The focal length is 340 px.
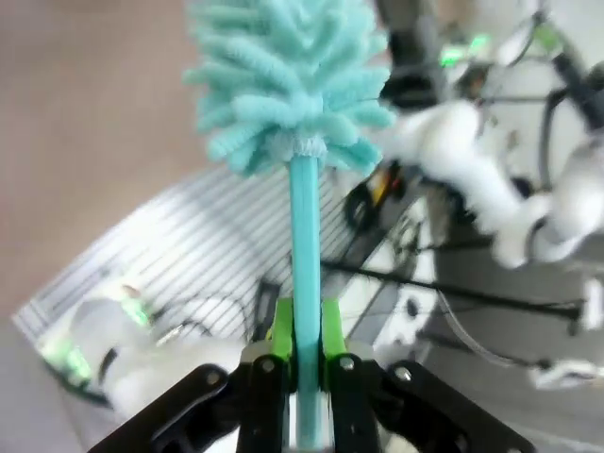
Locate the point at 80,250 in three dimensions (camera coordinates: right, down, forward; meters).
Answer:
(-0.301, 0.025, 0.397)

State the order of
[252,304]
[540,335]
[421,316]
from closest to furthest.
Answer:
[252,304], [421,316], [540,335]

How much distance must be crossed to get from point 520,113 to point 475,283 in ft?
5.430

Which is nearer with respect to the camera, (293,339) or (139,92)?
(293,339)

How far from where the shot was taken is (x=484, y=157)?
77.3cm

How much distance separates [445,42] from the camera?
5.165ft

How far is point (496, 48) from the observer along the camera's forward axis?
55.96 inches

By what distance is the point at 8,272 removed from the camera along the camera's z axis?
31.8 centimetres

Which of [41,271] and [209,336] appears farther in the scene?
[209,336]

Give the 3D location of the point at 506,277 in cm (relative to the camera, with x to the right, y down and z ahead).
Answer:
(190.6, 43.2, 281.6)

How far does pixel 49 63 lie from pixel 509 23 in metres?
3.043

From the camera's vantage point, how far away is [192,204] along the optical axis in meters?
0.681

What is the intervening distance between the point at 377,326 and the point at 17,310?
3.262 ft

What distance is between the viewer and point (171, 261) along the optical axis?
657mm

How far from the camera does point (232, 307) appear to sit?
2.577 feet

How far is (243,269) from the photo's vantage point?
2.624 feet

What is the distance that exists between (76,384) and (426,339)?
1.315m

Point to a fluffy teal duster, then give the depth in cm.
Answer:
[288, 85], 10.6 cm
